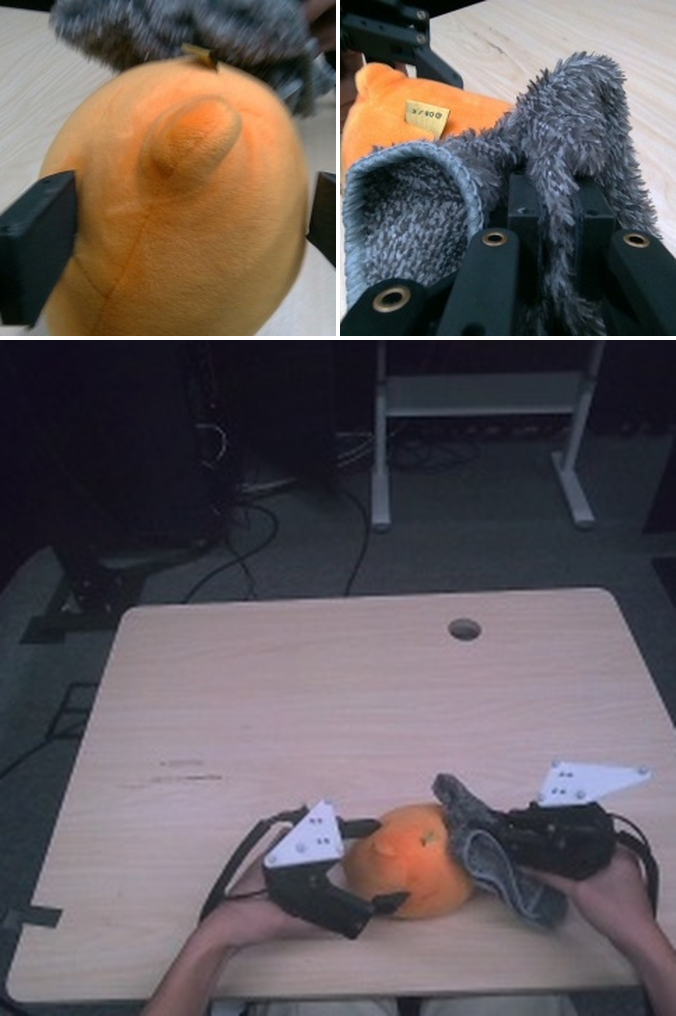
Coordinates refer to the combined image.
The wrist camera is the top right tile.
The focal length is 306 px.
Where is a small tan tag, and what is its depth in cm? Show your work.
Pixel: (427, 117)
Endpoints: (422, 129), (428, 104)
Apparent size = √((428 − 422)² + (129 − 104)²) = 26 px
Real size ≈ 1.1 cm
Distance from the camera = focal length × real size / apparent size = 306 × 1.1 / 26 = 12.9 cm
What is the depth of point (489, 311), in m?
0.050
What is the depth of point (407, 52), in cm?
18.1
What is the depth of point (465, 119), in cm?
13.2
